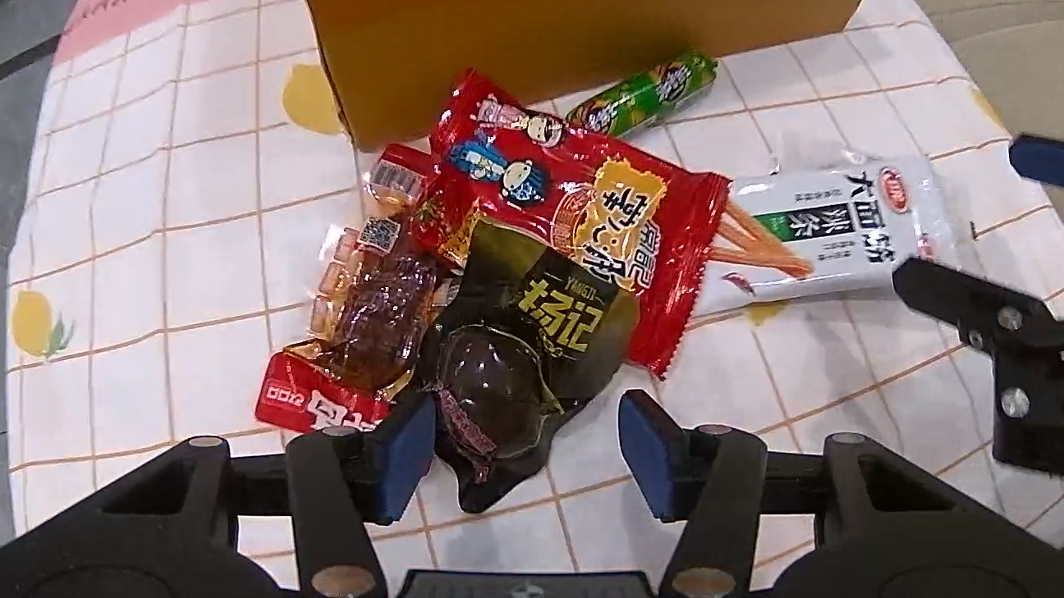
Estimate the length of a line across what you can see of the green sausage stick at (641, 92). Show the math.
Actual size ≈ 2.3 cm
Edge pixels: (633, 74), (655, 120)
Size in the image = √((655 - 633)² + (120 - 74)²) = 51 px
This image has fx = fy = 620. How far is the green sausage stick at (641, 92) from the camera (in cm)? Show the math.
Distance = focal length · actual size / size in the image = 620 · 2.3 / 51 = 28.0 cm
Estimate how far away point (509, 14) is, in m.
0.227
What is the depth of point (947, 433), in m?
0.217
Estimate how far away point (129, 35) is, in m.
0.315
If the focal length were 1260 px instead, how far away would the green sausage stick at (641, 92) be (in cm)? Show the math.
Distance = focal length · actual size / size in the image = 1260 · 2.3 / 51 = 56.8 cm
